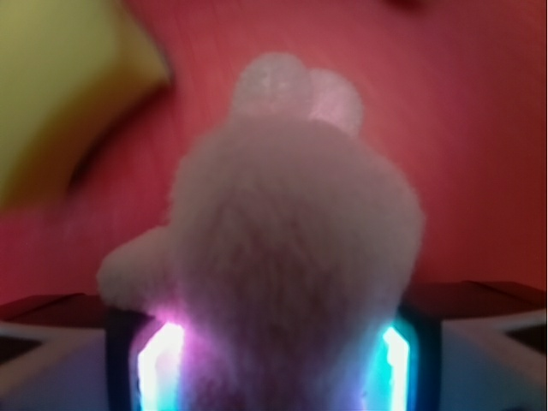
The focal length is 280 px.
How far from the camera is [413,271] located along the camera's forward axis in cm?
9.0

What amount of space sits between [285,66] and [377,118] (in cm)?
3.2

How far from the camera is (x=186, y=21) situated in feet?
0.280

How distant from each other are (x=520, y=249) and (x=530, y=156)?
0.102 feet

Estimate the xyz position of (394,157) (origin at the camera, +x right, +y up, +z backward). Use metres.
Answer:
(0.041, 0.016, -0.086)

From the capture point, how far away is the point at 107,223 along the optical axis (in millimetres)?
93

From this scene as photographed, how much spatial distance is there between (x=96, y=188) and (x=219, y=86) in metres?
0.053

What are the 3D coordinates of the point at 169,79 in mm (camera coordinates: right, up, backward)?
(-28, 41, -87)

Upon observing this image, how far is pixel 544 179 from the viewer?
0.276 feet

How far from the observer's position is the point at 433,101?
0.272 ft

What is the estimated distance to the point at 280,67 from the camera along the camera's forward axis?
3.11 inches

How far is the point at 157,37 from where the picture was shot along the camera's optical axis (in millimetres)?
86

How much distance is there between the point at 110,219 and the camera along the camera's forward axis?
93 millimetres

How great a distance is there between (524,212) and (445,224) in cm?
2.9
